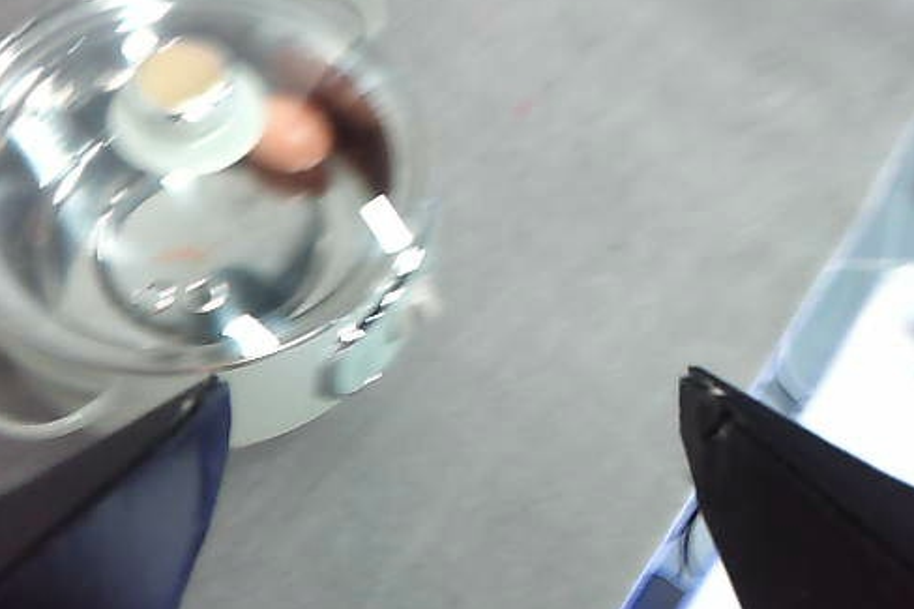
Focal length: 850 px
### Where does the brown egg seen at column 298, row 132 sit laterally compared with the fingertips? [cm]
9.6 cm left

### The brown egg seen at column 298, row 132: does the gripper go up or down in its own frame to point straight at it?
down

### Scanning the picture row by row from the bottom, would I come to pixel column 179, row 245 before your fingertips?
no

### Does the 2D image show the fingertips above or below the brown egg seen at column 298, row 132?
below

